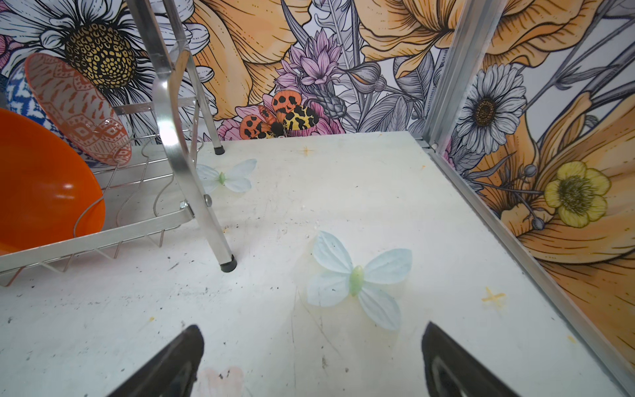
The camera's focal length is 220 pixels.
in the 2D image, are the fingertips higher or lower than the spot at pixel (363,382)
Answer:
Higher.
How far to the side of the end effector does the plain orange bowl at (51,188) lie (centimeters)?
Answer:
Left 25.6 centimeters.
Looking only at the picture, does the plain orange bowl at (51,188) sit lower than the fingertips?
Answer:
No.
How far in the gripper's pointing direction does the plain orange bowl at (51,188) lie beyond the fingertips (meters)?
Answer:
0.148 meters.
